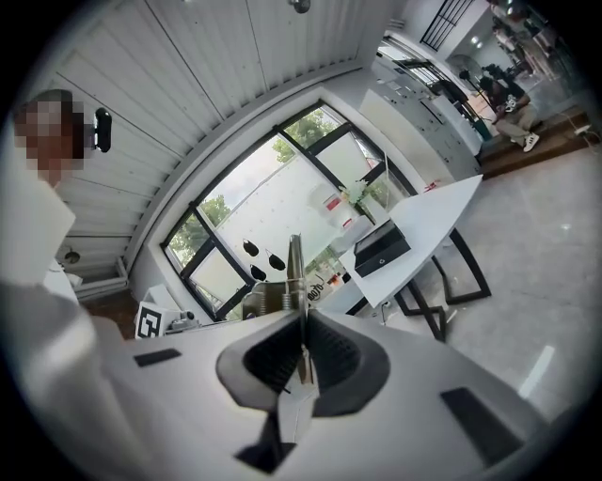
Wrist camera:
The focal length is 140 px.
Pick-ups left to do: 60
Prompt: Checking: how far is the table near (436, 223) from my camera right now? Use metres. Round it.
Response: 0.4

Prompt: Let me know whether the container near (380, 248) is farther from the camera than 0.93m.
Response: no

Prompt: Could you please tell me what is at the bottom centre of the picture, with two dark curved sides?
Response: The gripper's jaws

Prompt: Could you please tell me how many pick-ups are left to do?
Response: 60 pick-ups

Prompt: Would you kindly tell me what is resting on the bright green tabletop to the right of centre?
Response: The tabletop is white; a black box rests there

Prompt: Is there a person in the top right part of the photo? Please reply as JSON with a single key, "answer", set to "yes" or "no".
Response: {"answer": "yes"}

